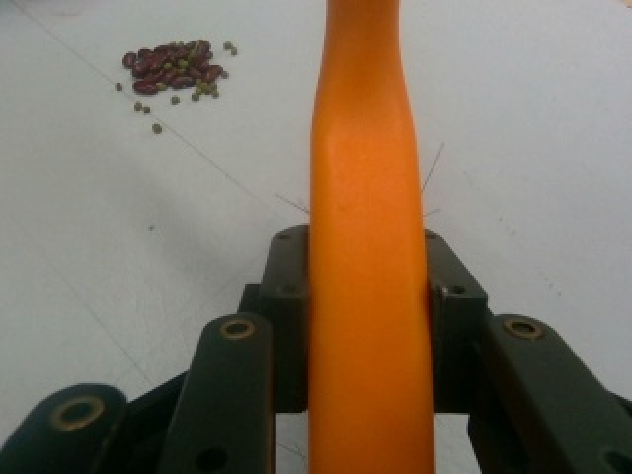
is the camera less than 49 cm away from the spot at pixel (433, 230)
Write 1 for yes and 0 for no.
1
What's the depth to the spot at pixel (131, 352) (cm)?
18.0 cm
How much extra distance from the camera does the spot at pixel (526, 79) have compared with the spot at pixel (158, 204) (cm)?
4.8 cm
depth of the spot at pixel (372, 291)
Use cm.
8.0 cm
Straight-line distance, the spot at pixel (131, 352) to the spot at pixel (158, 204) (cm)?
7.6 cm
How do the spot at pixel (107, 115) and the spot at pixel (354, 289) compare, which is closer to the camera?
the spot at pixel (354, 289)
